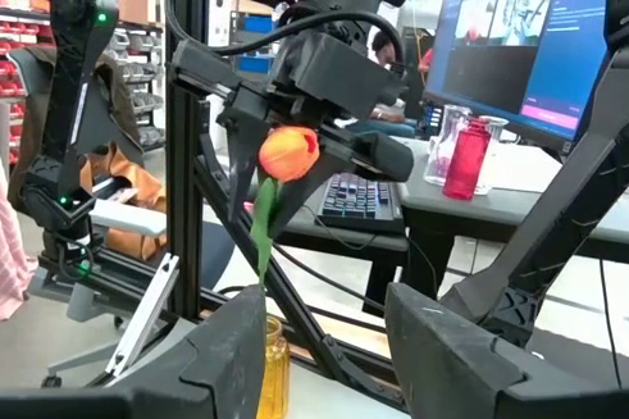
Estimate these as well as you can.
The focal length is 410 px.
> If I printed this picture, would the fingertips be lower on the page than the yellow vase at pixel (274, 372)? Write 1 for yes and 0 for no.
0
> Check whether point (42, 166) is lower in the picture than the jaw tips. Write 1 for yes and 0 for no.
0
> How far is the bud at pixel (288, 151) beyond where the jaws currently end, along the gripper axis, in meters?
about 0.190 meters
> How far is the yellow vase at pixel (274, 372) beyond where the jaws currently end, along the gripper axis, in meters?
about 0.242 meters
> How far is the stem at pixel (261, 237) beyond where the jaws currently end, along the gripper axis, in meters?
about 0.195 meters
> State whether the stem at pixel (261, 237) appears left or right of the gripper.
left
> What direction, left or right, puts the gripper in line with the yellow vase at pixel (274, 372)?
left
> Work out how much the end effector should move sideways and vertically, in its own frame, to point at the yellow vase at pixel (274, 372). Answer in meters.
0.023 meters left, 0.220 meters down
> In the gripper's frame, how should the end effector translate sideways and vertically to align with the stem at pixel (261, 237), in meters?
0.029 meters left, 0.057 meters down
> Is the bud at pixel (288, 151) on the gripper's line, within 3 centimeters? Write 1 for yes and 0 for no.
1
